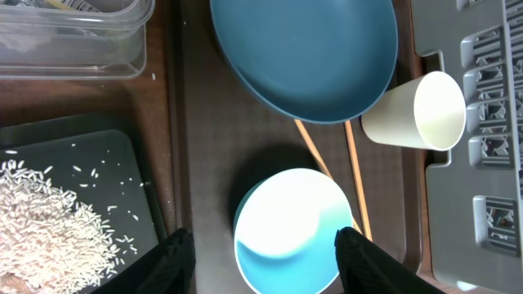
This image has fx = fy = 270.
Query: Tool tip moves 4 inches along its heading. Still short of the rice at x=59, y=251 afterwards?
A. No
B. Yes
Result: A
Query: What translation, sideways and vertical only, points the jaws at the rice at x=59, y=251?
A. left by 6.2 inches / down by 3.5 inches
B. right by 6.2 inches / up by 3.5 inches
C. right by 6.2 inches / down by 3.5 inches
D. left by 6.2 inches / up by 3.5 inches
Result: A
Query: Teleop check — nudging the hand 3 inches forward, would it still be short of the light-blue bowl at x=292, y=212?
A. Yes
B. No
Result: A
Query: Q: lateral offset of the light-blue bowl at x=292, y=212 from the end effector's fingertips.
A. left by 1.2 inches
B. right by 1.2 inches
Result: B
